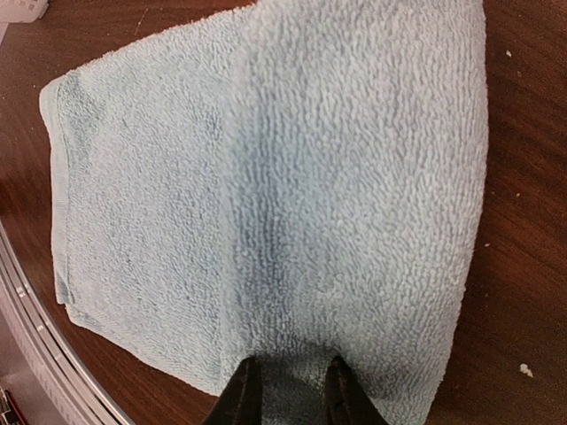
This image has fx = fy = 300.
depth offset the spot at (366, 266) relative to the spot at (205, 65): -22 mm
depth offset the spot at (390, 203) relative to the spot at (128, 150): -49 mm
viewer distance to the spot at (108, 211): 125 mm
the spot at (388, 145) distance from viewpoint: 66 mm
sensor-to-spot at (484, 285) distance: 82 mm
